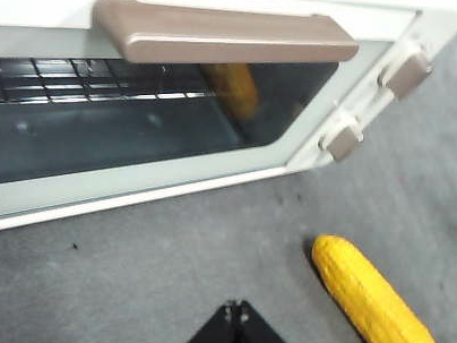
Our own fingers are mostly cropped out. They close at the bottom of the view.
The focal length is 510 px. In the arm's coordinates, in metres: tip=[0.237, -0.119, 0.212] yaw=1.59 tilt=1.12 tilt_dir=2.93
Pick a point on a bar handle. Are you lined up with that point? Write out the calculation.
Bar handle: at (225, 34)
Spot straight below the gripper: below the picture
Offset right in the picture ≈ -0.004 m
Offset up in the picture ≈ 0.138 m
Picture right, in the arm's axes = (cos(yaw), sin(yaw)) = (cos(1.59), sin(1.59)) = (-0.019, 1.000)
Picture up, in the arm's axes = (-sin(yaw), cos(yaw)) = (-1.000, -0.019)
Move = offset right × picture right + offset up × picture up = -0.004 × (-0.019, 1.000) + 0.138 × (-1.000, -0.019) = (-0.138, -0.007) m
New position = tip + move = (0.237, -0.119) + (-0.138, -0.007) = (0.099, -0.126) m
Distance to move = √((-0.138)² + (-0.007)²) = 0.138 m
Lined up (within 0.02 m)? 0.138 ≥ 0.02, so no
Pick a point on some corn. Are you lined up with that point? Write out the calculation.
Corn: at (373, 307)
Spot straight below the gripper: below the picture
Offset right in the picture ≈ 0.199 m
Offset up in the picture ≈ 0.148 m
Picture right, in the arm's axes = (cos(yaw), sin(yaw)) = (cos(1.59), sin(1.59)) = (-0.019, 1.000)
Picture up, in the arm's axes = (-sin(yaw), cos(yaw)) = (-1.000, -0.019)
Move = offset right × picture right + offset up × picture up = 0.199 × (-0.019, 1.000) + 0.148 × (-1.000, -0.019) = (-0.152, 0.196) m
New position = tip + move = (0.237, -0.119) + (-0.152, 0.196) = (0.085, 0.077) m
Distance to move = √((-0.152)² + 0.196²) = 0.248 m
Lined up (within 0.02 m)? 0.248 ≥ 0.02, so no
